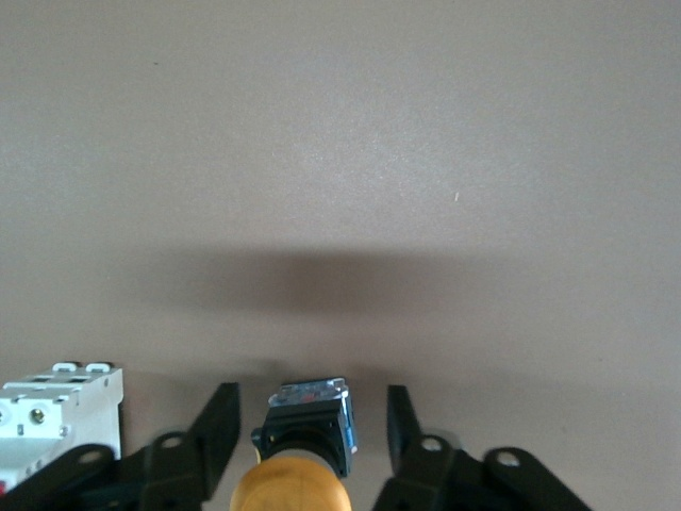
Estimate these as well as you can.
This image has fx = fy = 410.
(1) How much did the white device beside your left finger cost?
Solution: I can't tell its price from a photo.
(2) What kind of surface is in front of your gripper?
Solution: A plain, smooth greyish-beige surface
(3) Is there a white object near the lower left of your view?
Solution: Yes, there is.
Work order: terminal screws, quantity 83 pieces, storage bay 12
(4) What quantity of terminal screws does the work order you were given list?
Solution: 83 pieces
(5) I want the one farther from the camera, the point at [68, 47] or the point at [400, 494].
Solution: Of the point at [68, 47] and the point at [400, 494], the one with the larger depth is the point at [68, 47].
